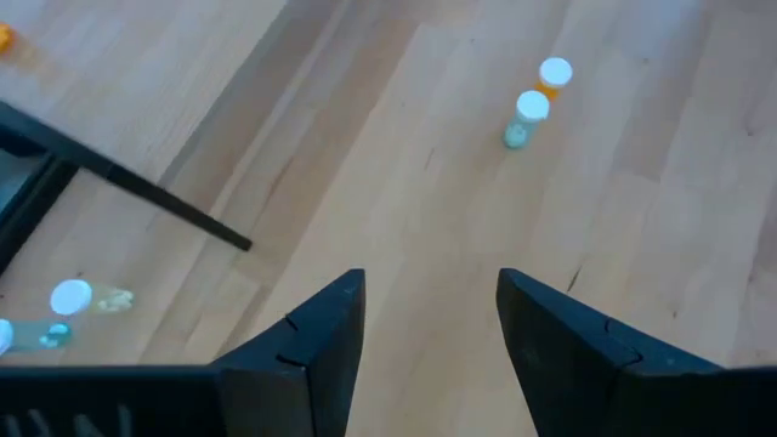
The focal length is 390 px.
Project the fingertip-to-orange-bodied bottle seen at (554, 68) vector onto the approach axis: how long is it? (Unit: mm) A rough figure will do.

Still 269 millimeters.

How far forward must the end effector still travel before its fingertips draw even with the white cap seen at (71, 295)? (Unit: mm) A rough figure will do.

161 millimeters ahead.

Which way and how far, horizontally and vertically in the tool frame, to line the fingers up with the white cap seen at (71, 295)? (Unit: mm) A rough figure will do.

You'd move 255 millimeters left and 98 millimeters down.

